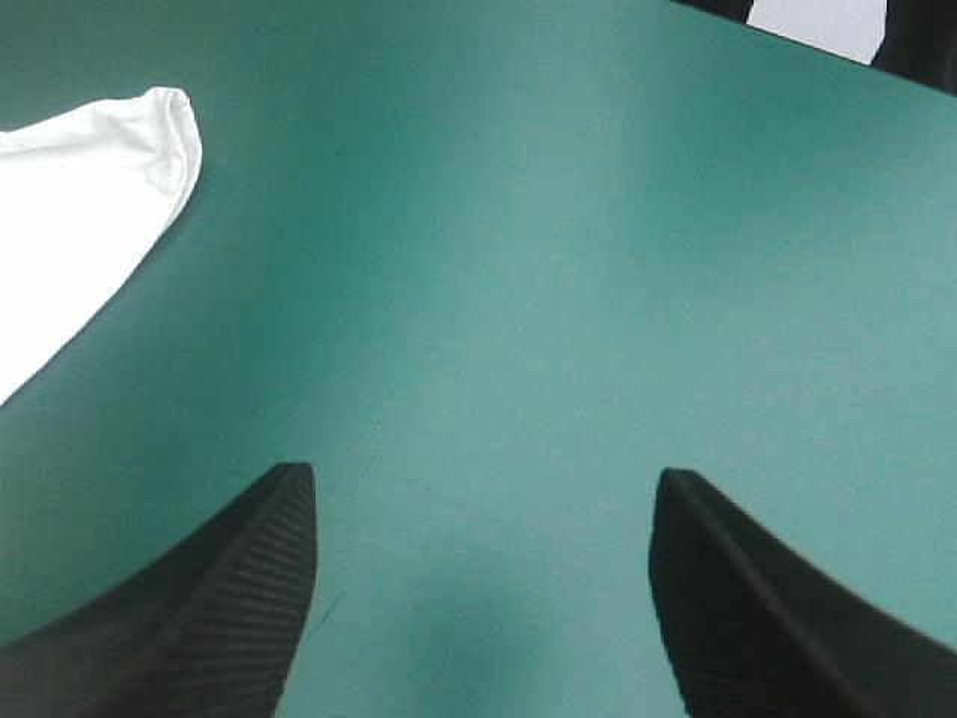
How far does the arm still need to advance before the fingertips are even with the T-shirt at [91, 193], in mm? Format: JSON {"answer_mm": 291}
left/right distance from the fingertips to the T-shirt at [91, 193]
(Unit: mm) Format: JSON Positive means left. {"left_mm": 207}
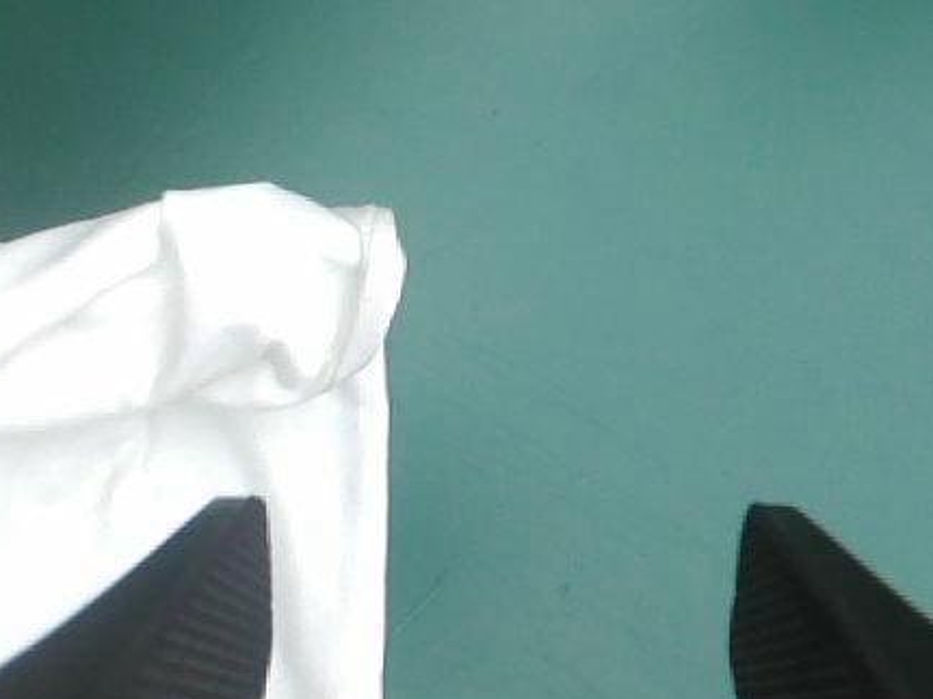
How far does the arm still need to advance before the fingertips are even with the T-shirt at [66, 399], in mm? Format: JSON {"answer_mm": 157}
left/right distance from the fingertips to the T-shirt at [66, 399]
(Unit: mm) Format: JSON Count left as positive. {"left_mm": 117}
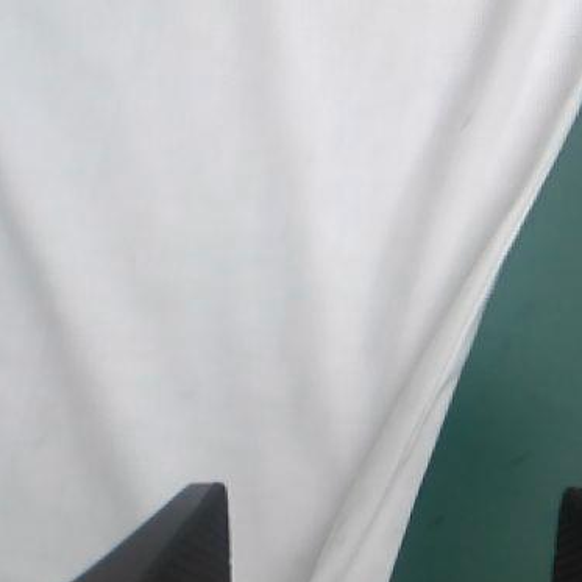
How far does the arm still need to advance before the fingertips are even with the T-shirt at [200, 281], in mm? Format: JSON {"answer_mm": 132}
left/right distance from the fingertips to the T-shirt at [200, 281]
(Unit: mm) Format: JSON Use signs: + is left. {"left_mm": 60}
